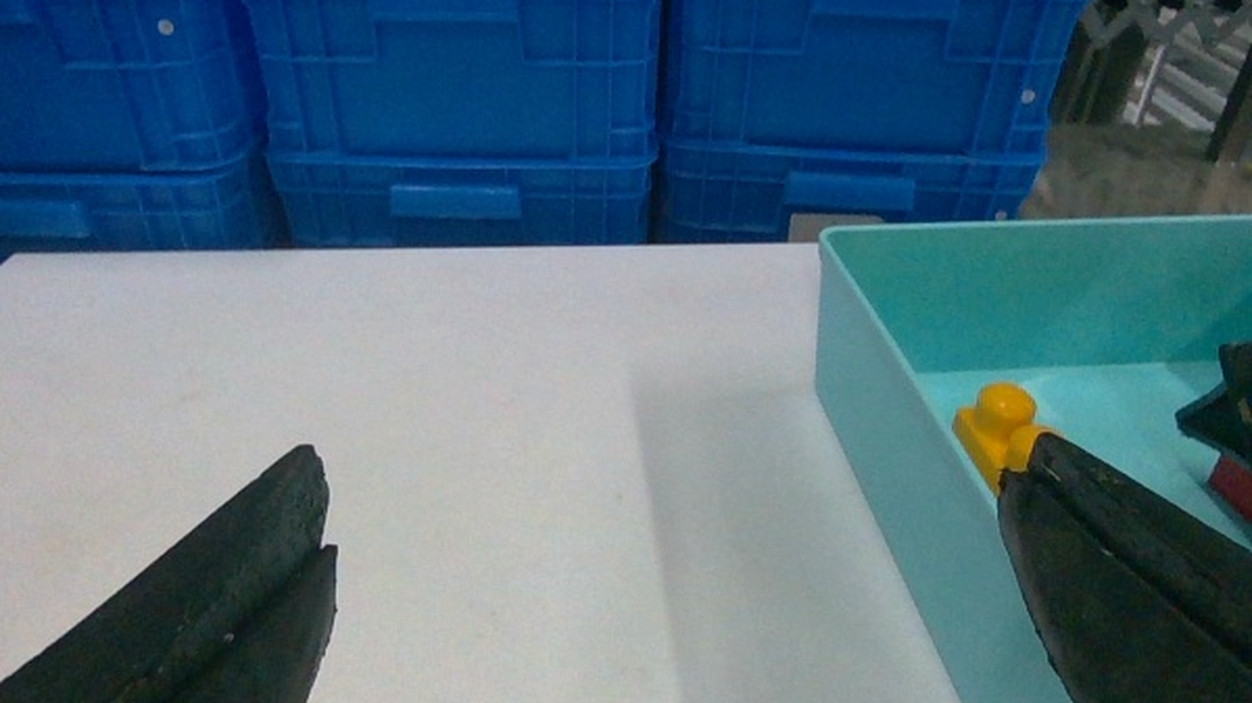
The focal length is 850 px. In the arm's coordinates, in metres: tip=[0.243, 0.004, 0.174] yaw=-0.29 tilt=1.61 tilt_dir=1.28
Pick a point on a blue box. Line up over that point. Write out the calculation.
Blue box: pixel (898, 372)
Where the gripper would land: below the image
Offset right in the image ≈ 0.115 m
Offset up in the image ≈ 0.219 m
Image right, in the arm's axes = (cos(yaw), sin(yaw)) = (cos(-0.29), sin(-0.29)) = (0.958, -0.286)
Image up, in the arm's axes = (-sin(yaw), cos(yaw)) = (0.286, 0.958)
Move = offset right · image right + offset up · image up = 0.115 · (0.958, -0.286) + 0.219 · (0.286, 0.958) = (0.173, 0.177) m
Goal = tip + move = (0.243, 0.004) + (0.173, 0.177) = (0.416, 0.181) m
Length of the move = √(0.173² + 0.177²) = 0.248 m
Lined up before the move (within 0.02 m)? 0.248 ≥ 0.02, so no
